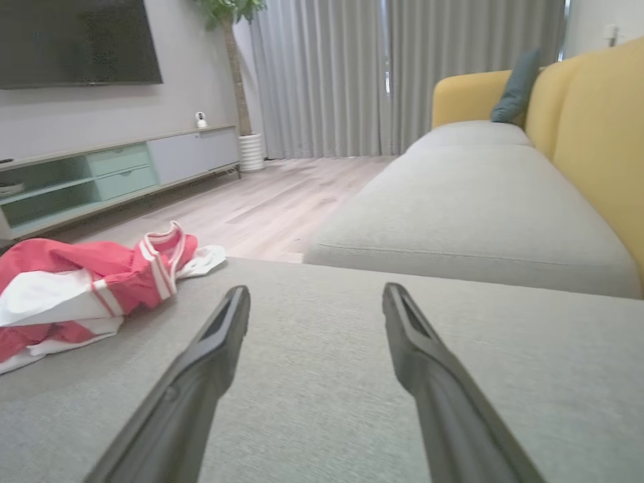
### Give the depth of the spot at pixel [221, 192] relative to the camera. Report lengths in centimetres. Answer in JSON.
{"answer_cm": 278.2}

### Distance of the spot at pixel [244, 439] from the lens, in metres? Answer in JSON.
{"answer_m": 0.207}

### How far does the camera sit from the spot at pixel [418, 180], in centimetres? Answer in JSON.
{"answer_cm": 88.2}

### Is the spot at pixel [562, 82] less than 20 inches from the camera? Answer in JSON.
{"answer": false}

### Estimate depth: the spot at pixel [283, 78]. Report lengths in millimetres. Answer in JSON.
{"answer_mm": 3871}

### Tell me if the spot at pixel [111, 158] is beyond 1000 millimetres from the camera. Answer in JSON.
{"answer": true}

